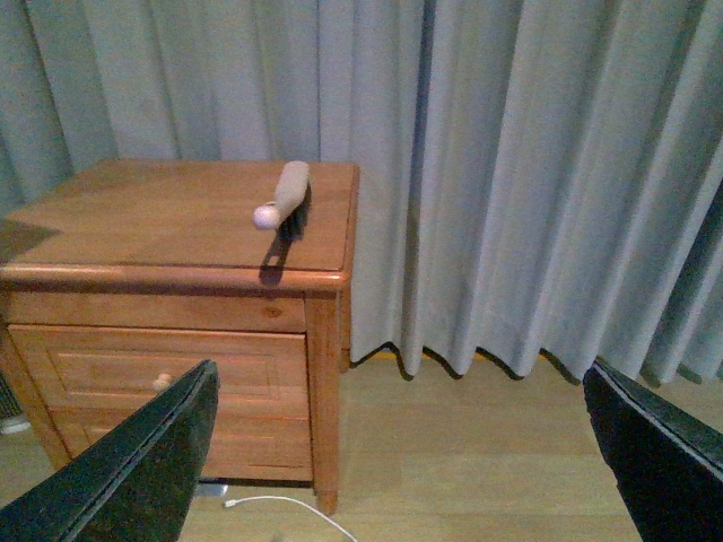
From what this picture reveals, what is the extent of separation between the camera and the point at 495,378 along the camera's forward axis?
106.6 cm

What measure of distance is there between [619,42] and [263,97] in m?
0.560

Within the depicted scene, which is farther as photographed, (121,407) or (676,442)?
(121,407)

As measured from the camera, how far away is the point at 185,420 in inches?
3.32

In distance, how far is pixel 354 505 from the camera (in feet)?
2.553

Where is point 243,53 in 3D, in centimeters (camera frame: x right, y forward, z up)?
(-18.7, 71.2, 35.4)

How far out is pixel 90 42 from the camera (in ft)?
2.368

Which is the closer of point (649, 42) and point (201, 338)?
point (201, 338)

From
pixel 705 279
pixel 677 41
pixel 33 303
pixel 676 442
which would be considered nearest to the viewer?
pixel 676 442

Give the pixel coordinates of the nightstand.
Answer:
(170,213)

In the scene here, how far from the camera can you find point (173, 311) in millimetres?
521

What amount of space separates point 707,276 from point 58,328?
1.117 m

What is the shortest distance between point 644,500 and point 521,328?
0.989m

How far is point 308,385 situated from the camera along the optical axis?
22.93 inches

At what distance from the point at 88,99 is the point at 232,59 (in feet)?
0.905

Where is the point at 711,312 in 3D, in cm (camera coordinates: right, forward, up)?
(78.9, 100.2, -8.2)

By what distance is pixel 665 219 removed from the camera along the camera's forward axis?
0.856 metres

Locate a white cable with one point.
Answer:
[271,497]

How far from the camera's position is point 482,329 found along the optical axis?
42.48 inches
